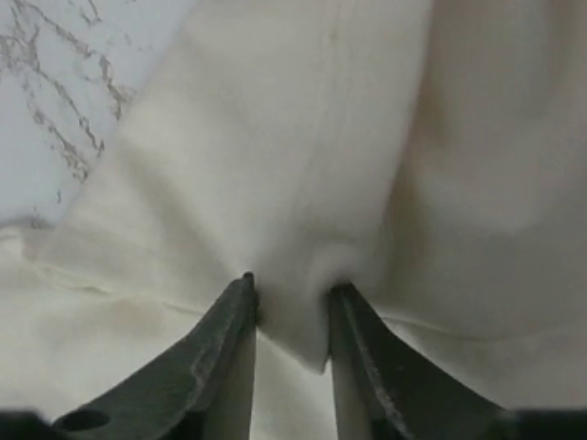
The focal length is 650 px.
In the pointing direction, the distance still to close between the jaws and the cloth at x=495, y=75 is 19 millimetres.
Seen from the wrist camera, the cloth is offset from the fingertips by 40 millimetres right.
